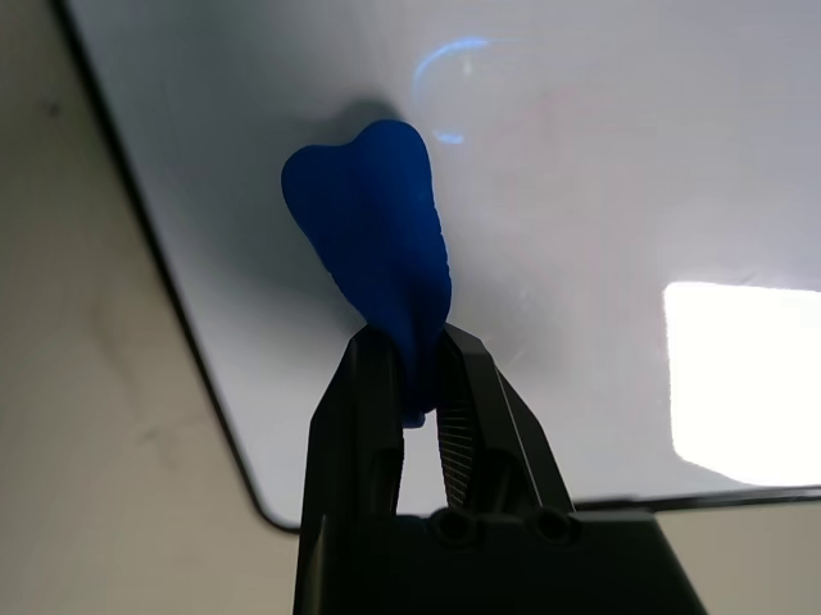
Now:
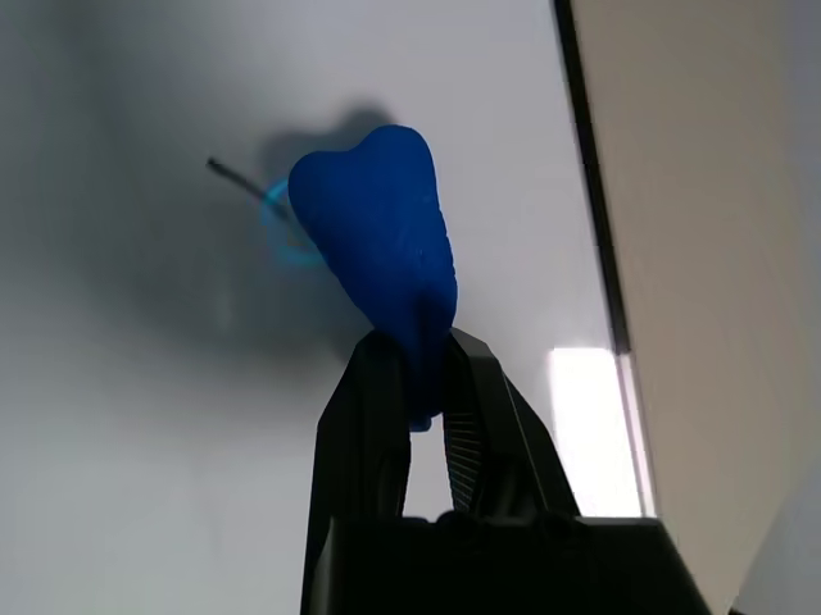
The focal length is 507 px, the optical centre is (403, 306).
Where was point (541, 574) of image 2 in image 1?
on the gripper
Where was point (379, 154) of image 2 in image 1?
moved
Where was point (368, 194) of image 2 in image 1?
moved
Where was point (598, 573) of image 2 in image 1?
on the gripper
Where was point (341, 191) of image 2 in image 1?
moved
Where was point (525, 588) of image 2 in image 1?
on the gripper
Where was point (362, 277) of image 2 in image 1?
moved
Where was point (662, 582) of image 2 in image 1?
on the gripper
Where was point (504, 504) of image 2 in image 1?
on the gripper
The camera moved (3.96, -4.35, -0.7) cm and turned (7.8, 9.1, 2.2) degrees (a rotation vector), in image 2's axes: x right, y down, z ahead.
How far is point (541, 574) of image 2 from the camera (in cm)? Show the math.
In image 1: it moves with the camera, so can't triangulate
Estimated depth ≈ 5.9 cm
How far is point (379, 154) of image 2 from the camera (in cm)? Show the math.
In image 1: it moved, so can't triangulate
Estimated depth ≈ 11.4 cm
